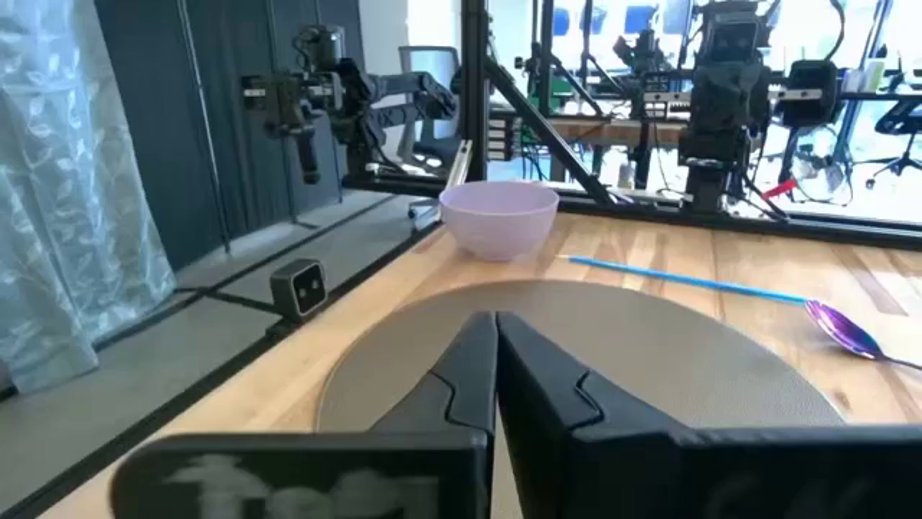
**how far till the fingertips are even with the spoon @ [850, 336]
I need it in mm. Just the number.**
252

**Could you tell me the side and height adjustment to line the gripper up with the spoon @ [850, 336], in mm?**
right: 325, down: 149

